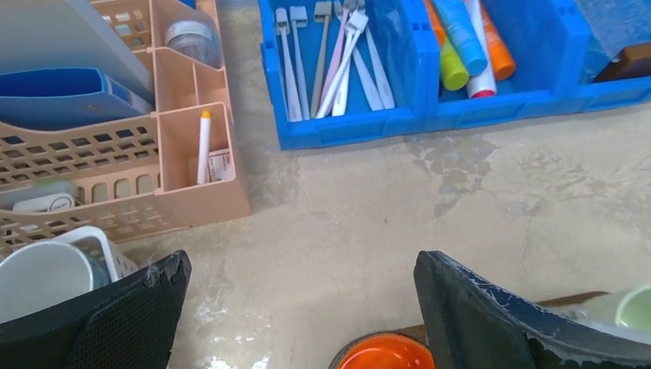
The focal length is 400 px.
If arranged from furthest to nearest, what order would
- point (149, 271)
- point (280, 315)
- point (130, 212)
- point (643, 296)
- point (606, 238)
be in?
point (606, 238) > point (280, 315) > point (130, 212) > point (643, 296) > point (149, 271)

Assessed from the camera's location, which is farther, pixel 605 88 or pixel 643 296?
pixel 605 88

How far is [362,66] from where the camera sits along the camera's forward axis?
49.3 cm

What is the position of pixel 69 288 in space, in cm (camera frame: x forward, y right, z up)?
(33.0, -21.1, -8.6)

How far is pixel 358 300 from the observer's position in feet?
1.280

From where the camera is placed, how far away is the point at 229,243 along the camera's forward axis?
1.357ft

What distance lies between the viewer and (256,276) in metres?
0.400

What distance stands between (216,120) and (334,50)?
7.57 inches

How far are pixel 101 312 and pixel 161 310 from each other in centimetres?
3.4

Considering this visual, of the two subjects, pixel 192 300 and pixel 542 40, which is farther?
pixel 542 40

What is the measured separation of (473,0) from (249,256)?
413mm

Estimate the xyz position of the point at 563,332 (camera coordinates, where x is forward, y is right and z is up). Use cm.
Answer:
(7.6, 4.6, -2.8)

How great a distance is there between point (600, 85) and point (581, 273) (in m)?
0.204

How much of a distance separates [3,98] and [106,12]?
0.628 feet

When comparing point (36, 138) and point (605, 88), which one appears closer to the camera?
point (36, 138)

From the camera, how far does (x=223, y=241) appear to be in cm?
41.5

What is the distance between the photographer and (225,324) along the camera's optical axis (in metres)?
0.381

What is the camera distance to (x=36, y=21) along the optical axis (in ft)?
0.878

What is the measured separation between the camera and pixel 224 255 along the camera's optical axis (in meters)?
0.409

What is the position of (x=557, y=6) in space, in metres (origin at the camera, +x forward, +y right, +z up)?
(0.401, 0.234, 0.180)

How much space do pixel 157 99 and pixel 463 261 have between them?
33.8 cm

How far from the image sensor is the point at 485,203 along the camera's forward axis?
1.417 ft

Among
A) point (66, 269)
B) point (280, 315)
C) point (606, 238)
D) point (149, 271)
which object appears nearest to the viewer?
point (149, 271)
